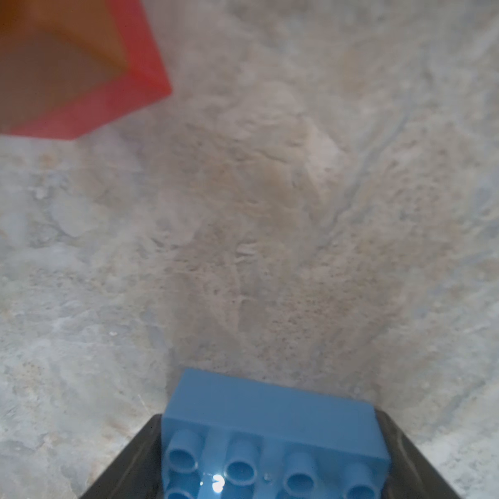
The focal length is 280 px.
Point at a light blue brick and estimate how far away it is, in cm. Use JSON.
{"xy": [287, 442], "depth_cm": 7.4}
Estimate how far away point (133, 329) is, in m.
0.09
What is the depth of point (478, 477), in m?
0.10
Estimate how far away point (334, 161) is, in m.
0.07
